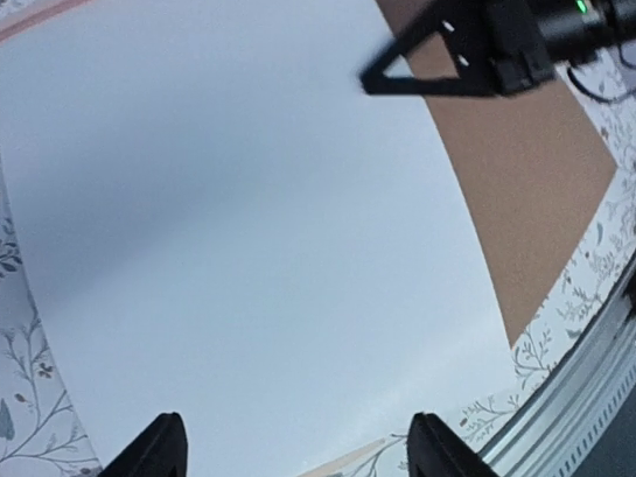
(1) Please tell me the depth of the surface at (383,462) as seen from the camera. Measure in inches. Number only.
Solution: 11.0
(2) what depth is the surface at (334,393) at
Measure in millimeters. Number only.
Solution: 260
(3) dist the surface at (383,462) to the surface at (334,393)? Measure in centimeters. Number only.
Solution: 8.4
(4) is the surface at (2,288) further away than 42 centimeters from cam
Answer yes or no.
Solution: No.
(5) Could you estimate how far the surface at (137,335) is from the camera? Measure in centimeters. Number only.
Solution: 24.5
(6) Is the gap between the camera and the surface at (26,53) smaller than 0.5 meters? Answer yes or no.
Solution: Yes.
